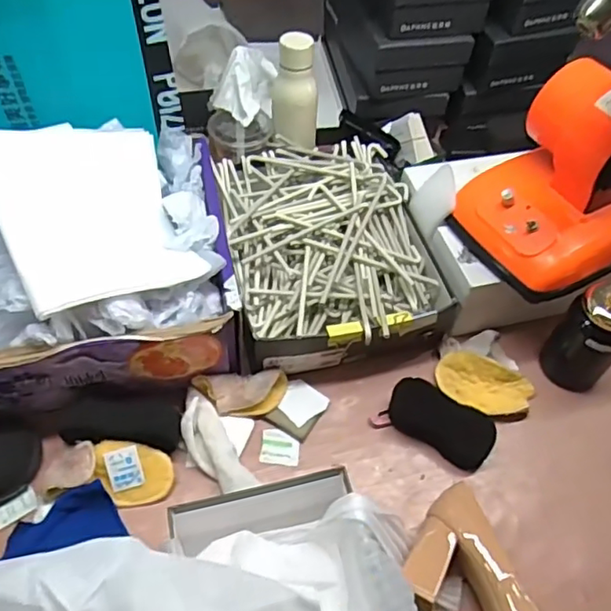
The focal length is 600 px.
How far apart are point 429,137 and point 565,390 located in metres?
0.463

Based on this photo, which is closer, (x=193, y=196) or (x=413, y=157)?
(x=193, y=196)

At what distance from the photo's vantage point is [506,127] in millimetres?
1015

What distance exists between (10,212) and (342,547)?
1.597ft

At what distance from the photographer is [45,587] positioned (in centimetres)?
40.3

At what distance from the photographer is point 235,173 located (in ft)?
2.805

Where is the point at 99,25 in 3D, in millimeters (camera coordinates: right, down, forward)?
(-225, -306, 657)

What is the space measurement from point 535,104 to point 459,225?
16.2 cm

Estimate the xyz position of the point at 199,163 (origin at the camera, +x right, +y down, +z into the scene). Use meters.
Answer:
(-0.136, -0.181, 0.766)

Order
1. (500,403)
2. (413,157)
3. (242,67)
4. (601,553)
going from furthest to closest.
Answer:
(413,157), (242,67), (500,403), (601,553)

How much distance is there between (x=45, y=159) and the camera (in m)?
0.684

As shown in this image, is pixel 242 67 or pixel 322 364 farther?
pixel 242 67

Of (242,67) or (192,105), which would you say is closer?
(242,67)

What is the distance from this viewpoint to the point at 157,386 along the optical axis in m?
0.706

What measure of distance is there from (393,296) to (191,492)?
1.093 feet

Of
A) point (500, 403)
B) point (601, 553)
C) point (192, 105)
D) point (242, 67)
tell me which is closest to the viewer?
point (601, 553)

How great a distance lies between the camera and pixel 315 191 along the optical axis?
80.2 cm

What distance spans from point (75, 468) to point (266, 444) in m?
0.209

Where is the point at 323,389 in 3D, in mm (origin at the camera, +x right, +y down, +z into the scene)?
(22, 106, 756)

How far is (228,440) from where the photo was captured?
685 millimetres

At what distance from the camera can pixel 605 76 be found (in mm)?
653

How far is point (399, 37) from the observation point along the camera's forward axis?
35.47 inches

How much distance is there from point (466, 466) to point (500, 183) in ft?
1.130
